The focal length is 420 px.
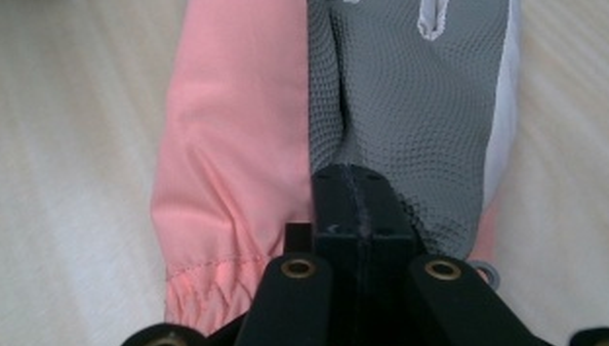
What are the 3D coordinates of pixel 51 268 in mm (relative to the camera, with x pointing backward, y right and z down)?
(-134, -81, 31)

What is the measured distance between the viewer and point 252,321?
59mm

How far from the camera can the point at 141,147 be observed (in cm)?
14.9

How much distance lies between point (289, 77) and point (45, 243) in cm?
9.7

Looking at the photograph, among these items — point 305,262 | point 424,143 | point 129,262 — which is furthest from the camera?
point 129,262

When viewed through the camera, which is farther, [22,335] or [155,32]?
[155,32]

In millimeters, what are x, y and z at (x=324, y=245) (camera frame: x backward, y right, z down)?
(-77, 4, 13)

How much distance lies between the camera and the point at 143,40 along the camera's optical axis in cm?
16.8

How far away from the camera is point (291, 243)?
88 millimetres

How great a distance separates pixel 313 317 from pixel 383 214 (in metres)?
0.030

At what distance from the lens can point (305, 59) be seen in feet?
0.389

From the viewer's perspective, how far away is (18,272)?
13.5 centimetres

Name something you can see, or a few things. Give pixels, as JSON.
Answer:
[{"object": "pink-and-grey glove", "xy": [328, 118]}]

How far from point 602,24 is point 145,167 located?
17.5 centimetres

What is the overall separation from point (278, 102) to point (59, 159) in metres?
0.089

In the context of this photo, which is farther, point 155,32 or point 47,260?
point 155,32

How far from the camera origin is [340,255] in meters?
0.078

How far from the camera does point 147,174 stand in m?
0.145
